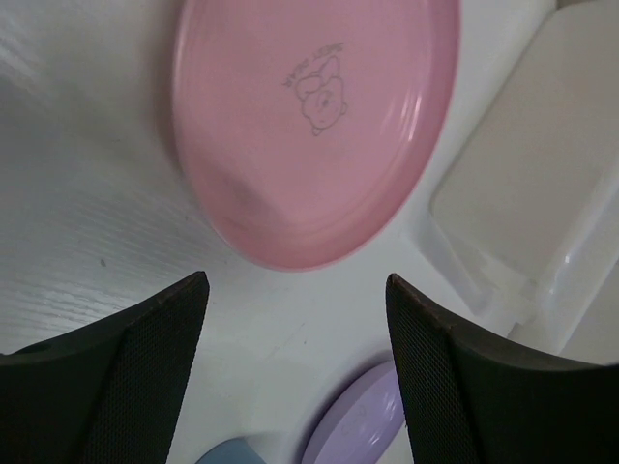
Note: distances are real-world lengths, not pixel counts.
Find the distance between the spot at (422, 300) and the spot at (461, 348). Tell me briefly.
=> Roughly 37 millimetres.
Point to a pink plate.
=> (314, 126)
